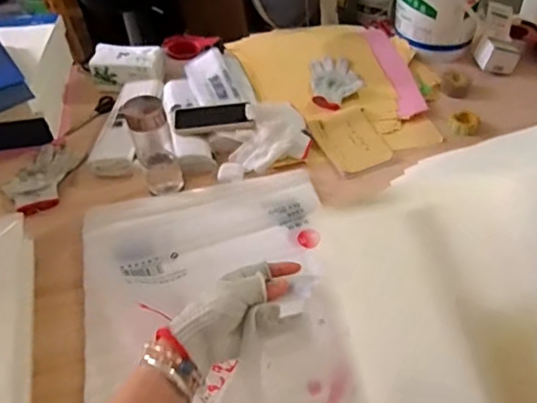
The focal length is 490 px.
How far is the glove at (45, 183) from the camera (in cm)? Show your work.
Opposite edges: (72, 152), (15, 209)
Real span: about 15.5 cm
Apparent span = sqrt((72 - 15)^2 + (209 - 152)^2) = 81 px
Distance = focal length * real span / apparent span = 490 * 15.5 / 81 = 93.8 cm
